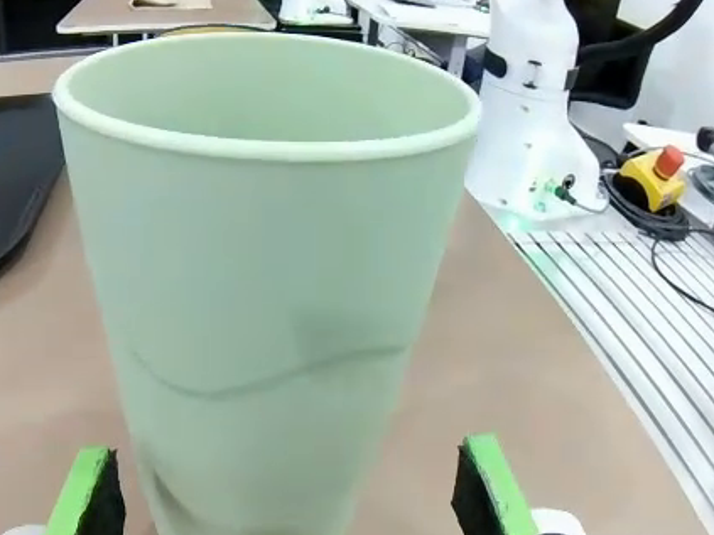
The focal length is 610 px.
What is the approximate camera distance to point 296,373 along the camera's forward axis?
11.2 centimetres

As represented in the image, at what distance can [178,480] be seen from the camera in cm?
13.8

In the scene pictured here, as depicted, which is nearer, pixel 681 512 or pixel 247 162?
pixel 247 162

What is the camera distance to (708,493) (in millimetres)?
414

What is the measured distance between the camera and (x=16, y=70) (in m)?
0.675

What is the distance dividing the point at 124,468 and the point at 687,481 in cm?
42.4

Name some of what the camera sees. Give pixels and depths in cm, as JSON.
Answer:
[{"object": "tumbler", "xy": [264, 311], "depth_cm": 10.2}]

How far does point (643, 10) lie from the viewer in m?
2.903

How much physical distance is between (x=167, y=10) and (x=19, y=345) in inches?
63.82

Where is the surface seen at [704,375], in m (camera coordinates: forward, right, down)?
(0.548, 0.356, 0.105)

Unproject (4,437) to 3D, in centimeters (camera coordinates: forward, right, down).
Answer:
(21.7, -14.5, 7.1)

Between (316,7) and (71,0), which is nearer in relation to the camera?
(316,7)

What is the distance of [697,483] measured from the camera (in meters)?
0.422

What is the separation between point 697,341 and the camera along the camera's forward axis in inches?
23.57

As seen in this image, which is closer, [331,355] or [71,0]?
[331,355]

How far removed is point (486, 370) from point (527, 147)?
19.11 inches

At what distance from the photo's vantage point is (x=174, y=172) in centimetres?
8.6

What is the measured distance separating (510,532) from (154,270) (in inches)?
3.08
